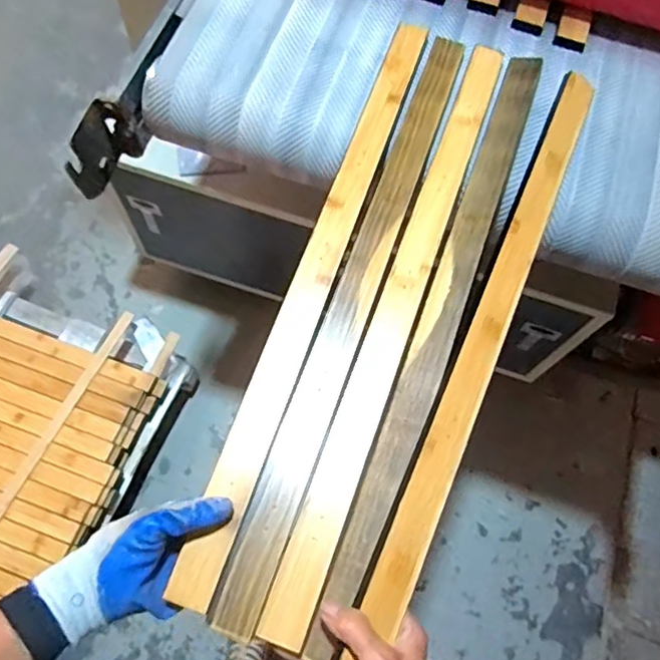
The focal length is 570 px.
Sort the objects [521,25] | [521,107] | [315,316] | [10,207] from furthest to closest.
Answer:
[10,207] > [521,25] > [521,107] > [315,316]

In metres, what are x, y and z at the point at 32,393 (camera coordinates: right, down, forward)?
(-0.659, 0.141, 1.275)

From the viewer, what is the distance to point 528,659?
1.299 meters

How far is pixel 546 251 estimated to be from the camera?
702 millimetres

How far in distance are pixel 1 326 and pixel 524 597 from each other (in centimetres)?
137.4

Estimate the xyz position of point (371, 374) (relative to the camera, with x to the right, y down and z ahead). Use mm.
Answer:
(40, 43, 552)

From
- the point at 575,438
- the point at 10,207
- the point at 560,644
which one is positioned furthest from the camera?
the point at 10,207

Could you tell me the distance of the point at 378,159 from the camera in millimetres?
657

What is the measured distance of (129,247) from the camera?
164.2 cm

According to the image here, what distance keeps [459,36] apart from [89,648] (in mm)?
1424

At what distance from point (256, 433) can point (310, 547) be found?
4.32 inches

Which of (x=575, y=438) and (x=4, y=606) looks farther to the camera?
(x=575, y=438)

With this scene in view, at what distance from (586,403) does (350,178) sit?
3.768 feet

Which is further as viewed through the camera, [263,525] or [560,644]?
[560,644]

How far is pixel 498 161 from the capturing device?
0.654 m

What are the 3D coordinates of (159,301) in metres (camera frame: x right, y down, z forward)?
(-0.469, -0.079, 1.585)

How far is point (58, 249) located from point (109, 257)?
154 millimetres

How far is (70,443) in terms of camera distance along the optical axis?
1225mm

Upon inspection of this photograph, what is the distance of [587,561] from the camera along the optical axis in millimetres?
1385

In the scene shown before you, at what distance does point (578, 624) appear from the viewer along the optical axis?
1.334 meters

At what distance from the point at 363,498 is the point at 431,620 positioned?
986 millimetres

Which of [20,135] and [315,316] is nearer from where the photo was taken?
[315,316]

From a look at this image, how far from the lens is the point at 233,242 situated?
1.484 meters
